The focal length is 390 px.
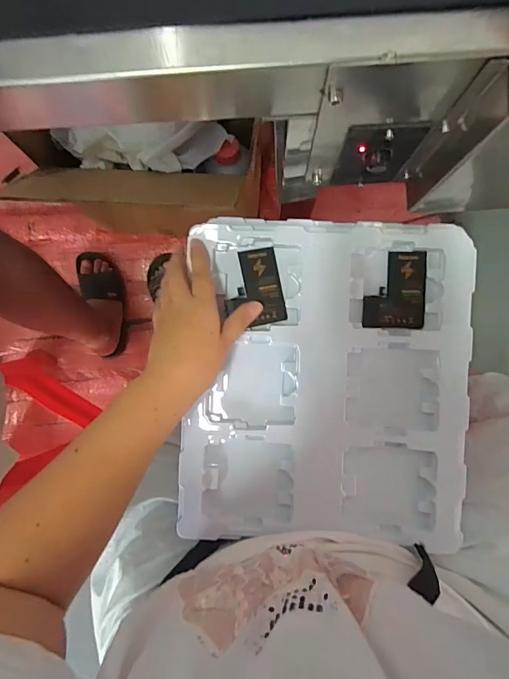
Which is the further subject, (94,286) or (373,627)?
(94,286)

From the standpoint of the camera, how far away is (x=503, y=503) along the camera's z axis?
17.39 inches

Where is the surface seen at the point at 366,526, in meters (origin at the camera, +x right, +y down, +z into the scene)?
(0.113, 0.189, 0.397)

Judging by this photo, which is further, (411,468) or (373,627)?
(411,468)

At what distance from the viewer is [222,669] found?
0.19 metres

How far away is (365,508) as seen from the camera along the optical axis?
0.40 m

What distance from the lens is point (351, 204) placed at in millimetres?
926

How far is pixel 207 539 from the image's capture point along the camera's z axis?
0.40 meters

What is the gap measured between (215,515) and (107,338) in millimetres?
623

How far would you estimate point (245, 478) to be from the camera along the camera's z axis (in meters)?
0.40

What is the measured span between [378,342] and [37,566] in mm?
333

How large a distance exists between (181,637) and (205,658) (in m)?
0.02

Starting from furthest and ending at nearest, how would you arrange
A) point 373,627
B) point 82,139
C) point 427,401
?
1. point 82,139
2. point 427,401
3. point 373,627

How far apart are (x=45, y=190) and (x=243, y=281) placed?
0.45m

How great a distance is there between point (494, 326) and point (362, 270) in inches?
31.56

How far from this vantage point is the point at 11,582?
0.24 m

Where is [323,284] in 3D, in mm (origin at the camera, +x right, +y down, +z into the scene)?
(69, -55, 394)

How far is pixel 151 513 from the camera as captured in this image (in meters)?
0.45

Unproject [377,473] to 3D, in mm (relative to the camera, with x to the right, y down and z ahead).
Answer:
(125, 136, 399)

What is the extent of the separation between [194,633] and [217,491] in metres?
0.20

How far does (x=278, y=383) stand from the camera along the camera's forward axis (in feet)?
1.32

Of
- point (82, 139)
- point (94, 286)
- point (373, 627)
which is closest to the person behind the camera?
point (373, 627)

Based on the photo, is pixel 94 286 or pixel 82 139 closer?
pixel 82 139
